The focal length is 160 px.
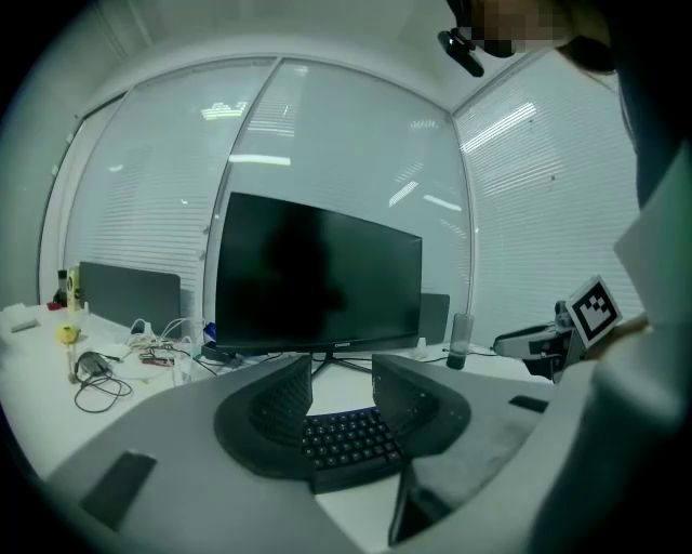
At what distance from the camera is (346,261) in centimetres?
43.2

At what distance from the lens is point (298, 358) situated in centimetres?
10.1

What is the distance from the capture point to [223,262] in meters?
0.30

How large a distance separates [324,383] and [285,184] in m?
0.68

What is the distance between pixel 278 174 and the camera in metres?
0.55

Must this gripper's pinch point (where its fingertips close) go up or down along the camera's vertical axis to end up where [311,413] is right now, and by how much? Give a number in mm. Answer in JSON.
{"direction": "down", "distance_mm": 237}

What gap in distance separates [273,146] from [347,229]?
51.6 cm

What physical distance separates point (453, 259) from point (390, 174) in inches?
20.92

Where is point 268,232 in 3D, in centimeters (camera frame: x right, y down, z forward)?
(-17.5, -10.1, 34.5)

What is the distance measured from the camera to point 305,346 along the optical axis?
37.5 cm

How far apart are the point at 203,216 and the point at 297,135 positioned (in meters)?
0.51

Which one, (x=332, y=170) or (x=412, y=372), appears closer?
(x=412, y=372)

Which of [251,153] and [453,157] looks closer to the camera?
[251,153]

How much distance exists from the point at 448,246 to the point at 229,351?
964 millimetres

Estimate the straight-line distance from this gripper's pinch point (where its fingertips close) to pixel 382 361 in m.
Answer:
0.02

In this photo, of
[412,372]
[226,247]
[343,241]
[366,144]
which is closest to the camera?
[412,372]

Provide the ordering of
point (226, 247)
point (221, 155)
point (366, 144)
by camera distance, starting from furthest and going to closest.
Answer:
point (366, 144) → point (221, 155) → point (226, 247)

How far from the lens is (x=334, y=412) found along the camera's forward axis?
29.3 centimetres

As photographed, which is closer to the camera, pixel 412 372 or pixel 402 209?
pixel 412 372

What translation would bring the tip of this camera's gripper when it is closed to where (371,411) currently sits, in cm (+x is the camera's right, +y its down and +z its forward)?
(4.4, 21.6, 15.9)

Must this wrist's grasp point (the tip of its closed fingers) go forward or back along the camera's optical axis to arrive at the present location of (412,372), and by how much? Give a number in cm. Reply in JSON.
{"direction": "back", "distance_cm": 3.1}

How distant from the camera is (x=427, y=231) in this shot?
0.72 metres

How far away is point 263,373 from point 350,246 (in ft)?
1.29

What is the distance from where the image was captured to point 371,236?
0.47 m

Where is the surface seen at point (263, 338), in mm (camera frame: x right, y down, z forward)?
(-185, 139, 333)

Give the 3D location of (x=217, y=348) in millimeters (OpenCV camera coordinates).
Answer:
(-277, 158, 285)

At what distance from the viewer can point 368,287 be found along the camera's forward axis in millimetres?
460
